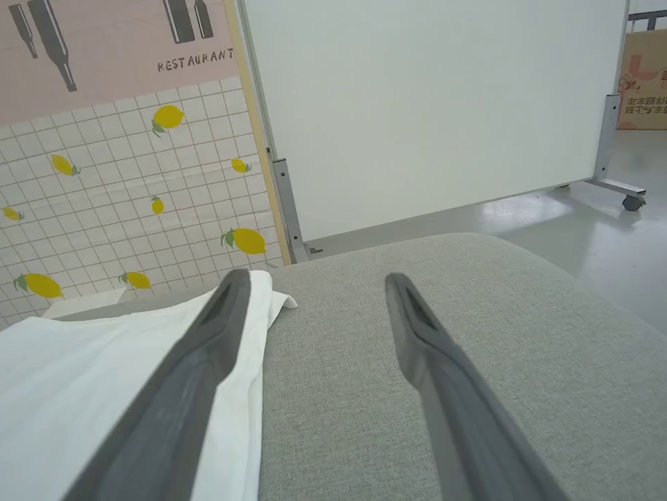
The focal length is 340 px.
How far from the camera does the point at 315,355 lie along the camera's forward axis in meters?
0.296

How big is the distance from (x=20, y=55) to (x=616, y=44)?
1.651 m

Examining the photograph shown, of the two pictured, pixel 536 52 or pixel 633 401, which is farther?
pixel 536 52

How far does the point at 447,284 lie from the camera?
1.266 feet

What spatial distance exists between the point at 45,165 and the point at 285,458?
912mm

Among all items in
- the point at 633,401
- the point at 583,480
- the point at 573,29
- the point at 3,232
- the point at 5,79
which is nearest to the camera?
the point at 583,480

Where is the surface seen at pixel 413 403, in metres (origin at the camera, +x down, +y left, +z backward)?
(0.107, -0.056, -0.241)

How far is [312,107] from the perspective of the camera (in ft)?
3.230

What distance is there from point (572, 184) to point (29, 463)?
177.3 centimetres

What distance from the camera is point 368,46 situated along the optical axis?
3.107 ft

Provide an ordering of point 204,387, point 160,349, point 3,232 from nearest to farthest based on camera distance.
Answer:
point 204,387 → point 160,349 → point 3,232

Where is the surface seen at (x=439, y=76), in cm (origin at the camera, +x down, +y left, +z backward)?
(-51.7, -31.4, -102.6)

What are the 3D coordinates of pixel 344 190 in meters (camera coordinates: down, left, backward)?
(-0.196, -0.035, -1.120)

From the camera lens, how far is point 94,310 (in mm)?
452

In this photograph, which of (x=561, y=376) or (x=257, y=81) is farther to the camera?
(x=257, y=81)

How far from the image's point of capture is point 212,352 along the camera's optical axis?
77mm

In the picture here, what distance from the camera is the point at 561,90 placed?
3.717 ft

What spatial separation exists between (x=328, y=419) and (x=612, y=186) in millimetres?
1420

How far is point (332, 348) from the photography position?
30.1 cm

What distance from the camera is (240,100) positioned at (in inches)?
30.76

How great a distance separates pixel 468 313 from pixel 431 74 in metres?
0.909

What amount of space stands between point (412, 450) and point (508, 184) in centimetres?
122.8

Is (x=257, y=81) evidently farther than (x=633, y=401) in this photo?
Yes
